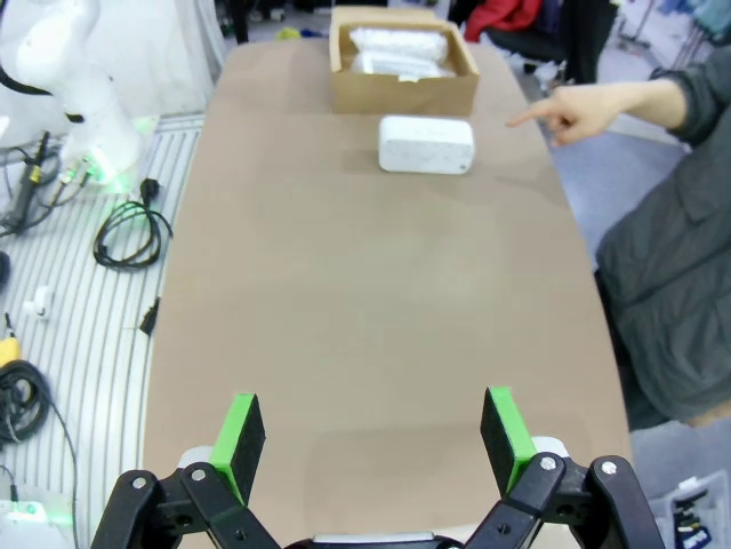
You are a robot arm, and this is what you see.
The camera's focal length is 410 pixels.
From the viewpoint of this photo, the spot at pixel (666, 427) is 1.318 metres away.
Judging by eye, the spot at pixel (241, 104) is 0.683 metres from the camera.
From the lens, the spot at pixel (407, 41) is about 0.665 metres away.
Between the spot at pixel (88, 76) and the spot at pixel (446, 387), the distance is 0.783 metres.
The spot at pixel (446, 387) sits 0.463 metres from the camera.
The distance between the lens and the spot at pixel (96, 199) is 0.738 metres.
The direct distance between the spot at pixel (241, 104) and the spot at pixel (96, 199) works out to 0.377 metres.
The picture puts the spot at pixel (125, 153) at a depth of 0.742 metres.
